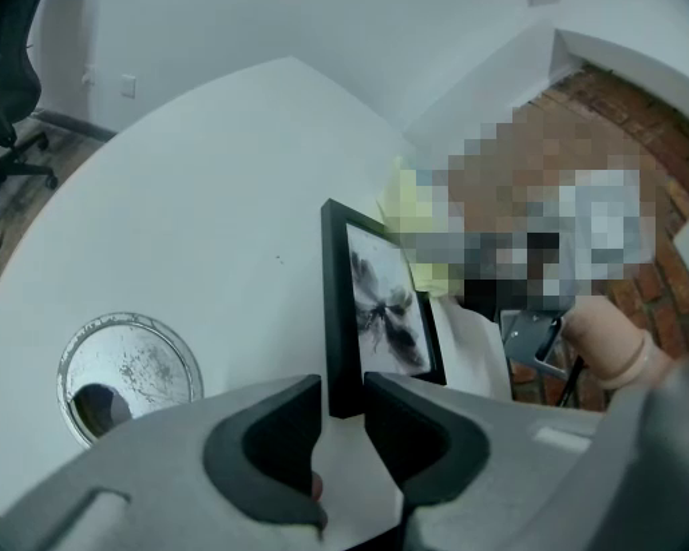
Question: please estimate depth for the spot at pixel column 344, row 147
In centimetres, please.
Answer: Estimated at 24.5 cm.

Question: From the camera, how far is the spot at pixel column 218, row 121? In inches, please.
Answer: About 5.2 in from the camera.

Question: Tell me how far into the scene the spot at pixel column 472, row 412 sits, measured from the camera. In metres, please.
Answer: 0.057 m or so.

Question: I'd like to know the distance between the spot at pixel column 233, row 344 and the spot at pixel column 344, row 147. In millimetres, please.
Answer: Just about 265 mm.

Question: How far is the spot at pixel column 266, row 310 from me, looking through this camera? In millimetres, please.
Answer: Roughly 102 mm.

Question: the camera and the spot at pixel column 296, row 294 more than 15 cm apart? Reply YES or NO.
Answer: NO

